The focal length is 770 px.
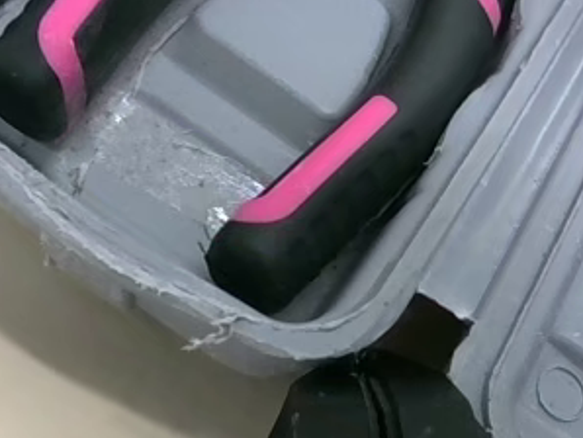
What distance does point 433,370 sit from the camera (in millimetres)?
80

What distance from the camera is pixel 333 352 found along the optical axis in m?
0.079

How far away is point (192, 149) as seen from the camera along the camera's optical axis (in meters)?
0.108

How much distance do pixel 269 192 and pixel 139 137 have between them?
0.078 feet

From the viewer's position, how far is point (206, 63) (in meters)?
0.112

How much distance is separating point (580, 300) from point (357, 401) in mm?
46

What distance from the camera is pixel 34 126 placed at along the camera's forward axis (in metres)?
0.096

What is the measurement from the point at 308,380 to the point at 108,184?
41 millimetres

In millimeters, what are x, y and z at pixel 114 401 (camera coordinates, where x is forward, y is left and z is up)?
(99, 23, -24)

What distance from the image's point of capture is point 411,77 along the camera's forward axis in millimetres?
103

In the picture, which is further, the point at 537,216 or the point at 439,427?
the point at 537,216

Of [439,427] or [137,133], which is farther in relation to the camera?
[137,133]

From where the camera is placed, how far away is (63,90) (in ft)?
0.311

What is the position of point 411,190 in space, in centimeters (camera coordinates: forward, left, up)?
(9.5, -1.5, 0.3)

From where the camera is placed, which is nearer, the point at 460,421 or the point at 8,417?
the point at 460,421

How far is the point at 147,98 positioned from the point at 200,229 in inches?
0.81

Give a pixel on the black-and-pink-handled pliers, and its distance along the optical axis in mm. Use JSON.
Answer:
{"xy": [337, 167], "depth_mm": 93}

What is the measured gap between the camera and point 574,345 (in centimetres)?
10.0
